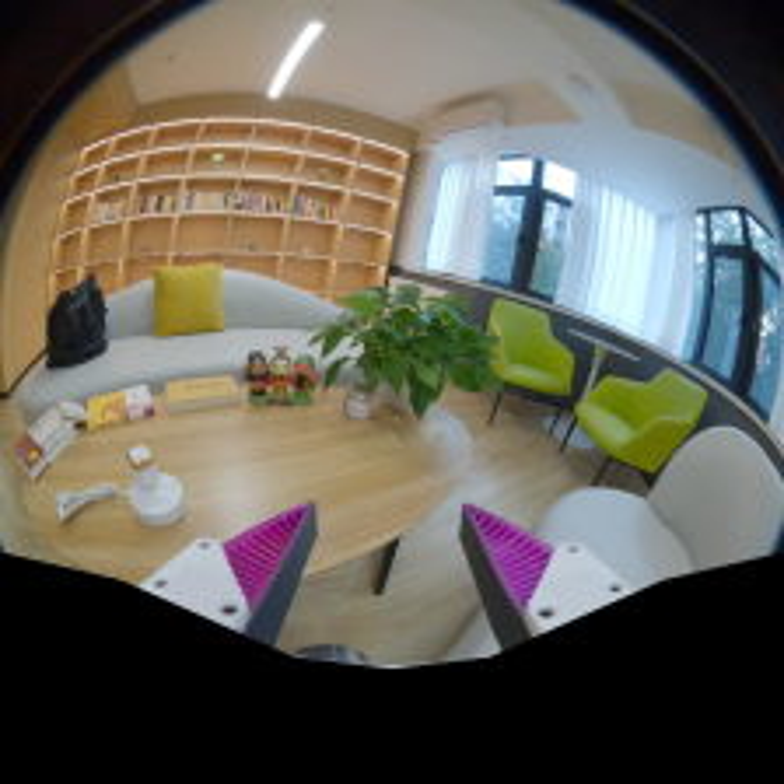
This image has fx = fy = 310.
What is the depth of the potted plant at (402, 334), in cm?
70.4
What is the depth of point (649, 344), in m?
1.961
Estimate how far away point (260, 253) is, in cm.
244.5
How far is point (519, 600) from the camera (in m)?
0.071
